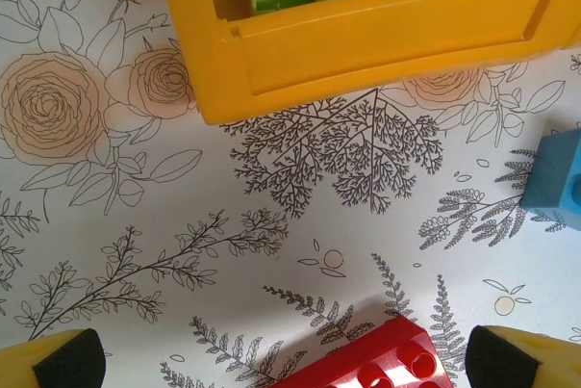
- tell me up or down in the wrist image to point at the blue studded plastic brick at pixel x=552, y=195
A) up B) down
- A) up
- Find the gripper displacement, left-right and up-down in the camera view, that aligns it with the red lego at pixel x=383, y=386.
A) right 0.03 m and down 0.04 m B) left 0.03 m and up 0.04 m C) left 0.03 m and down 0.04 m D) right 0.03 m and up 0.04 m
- A) right 0.03 m and down 0.04 m
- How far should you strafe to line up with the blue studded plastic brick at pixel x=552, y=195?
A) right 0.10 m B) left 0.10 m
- A) right 0.10 m
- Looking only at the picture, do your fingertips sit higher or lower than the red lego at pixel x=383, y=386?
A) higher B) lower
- A) higher
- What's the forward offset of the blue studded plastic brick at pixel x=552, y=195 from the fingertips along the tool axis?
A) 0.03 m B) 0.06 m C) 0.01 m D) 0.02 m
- B) 0.06 m
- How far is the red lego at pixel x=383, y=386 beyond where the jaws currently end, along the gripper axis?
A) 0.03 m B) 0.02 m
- B) 0.02 m
